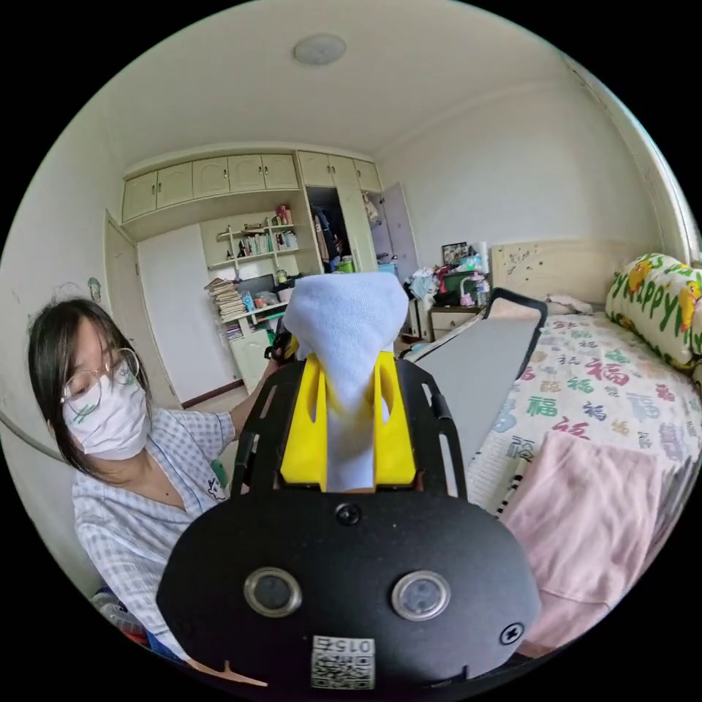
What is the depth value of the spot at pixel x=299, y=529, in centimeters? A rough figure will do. roughly 4 centimeters
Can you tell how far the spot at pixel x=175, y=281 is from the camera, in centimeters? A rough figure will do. roughly 211 centimeters
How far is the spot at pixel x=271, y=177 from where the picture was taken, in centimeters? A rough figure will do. roughly 201 centimeters
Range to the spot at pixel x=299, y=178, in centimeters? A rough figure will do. roughly 215 centimeters
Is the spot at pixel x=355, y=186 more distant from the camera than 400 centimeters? no
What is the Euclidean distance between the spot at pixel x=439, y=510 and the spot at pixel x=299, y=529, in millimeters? roughly 37 millimeters
